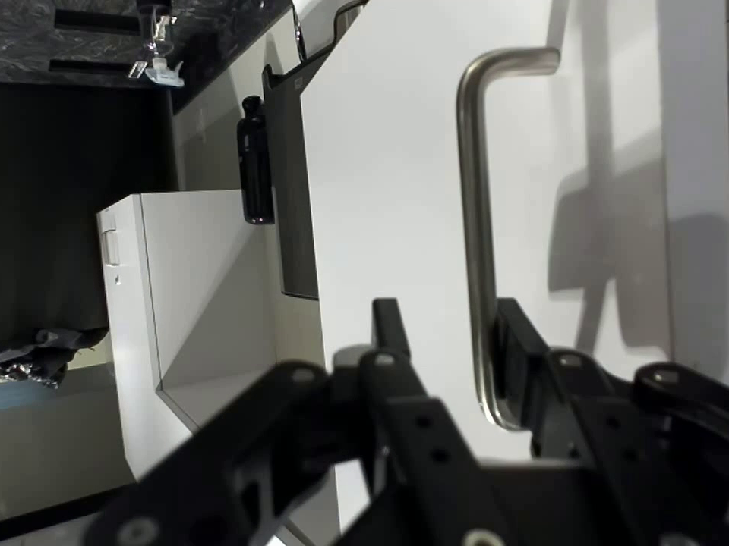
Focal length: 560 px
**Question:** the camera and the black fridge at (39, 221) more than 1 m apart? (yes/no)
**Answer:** yes

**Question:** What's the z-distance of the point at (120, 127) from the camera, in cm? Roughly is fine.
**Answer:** approx. 199 cm

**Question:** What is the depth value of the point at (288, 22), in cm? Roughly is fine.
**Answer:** approx. 123 cm

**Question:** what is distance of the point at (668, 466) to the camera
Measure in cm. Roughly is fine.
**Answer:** approx. 9 cm

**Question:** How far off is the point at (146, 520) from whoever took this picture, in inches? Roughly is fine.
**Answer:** approx. 3 in

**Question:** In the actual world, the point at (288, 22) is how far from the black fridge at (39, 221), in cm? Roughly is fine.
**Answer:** approx. 119 cm

